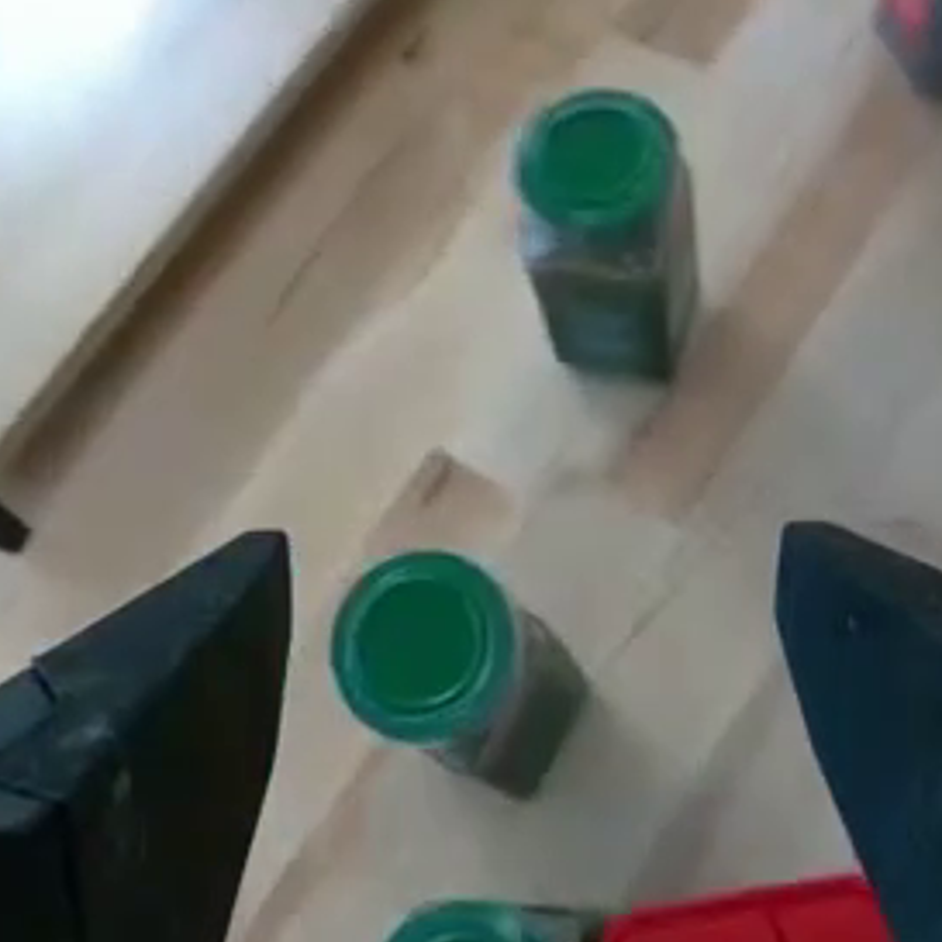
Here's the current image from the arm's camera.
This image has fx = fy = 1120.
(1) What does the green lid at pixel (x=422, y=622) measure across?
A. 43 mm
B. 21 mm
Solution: A
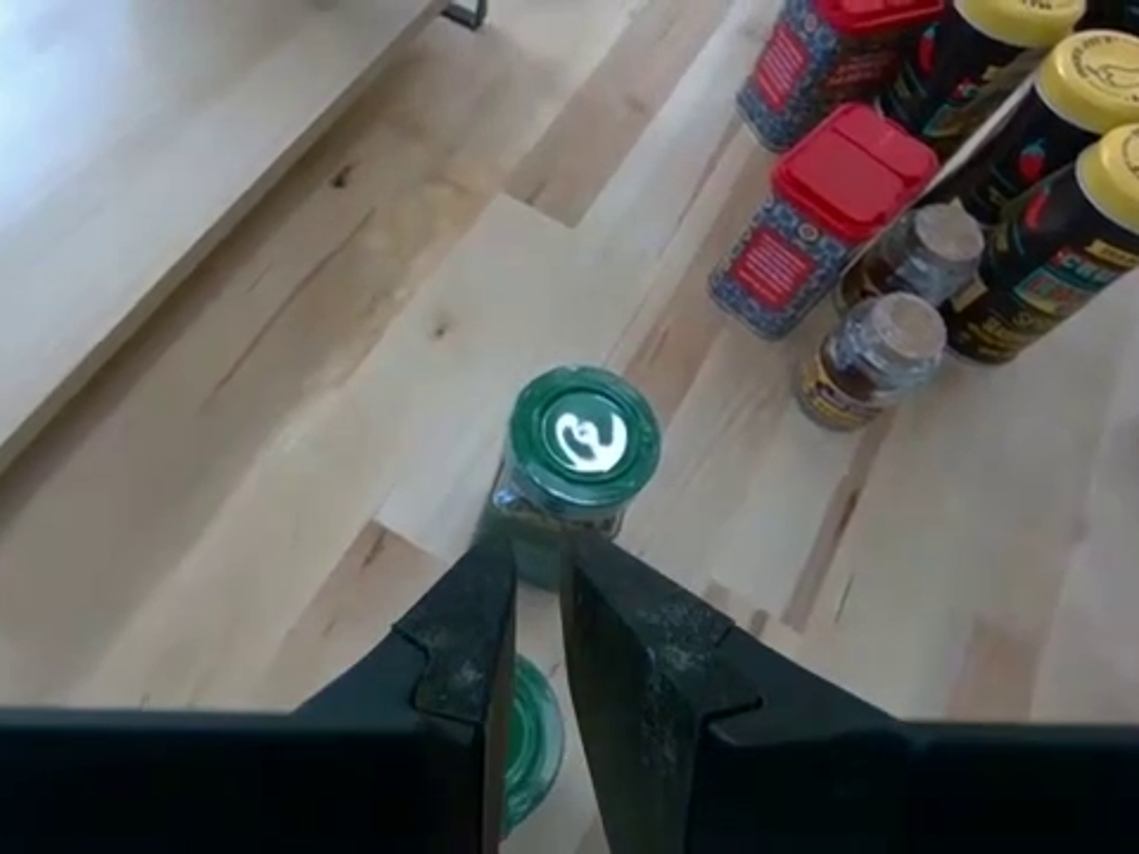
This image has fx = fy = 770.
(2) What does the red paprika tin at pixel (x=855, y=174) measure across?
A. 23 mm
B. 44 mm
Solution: B
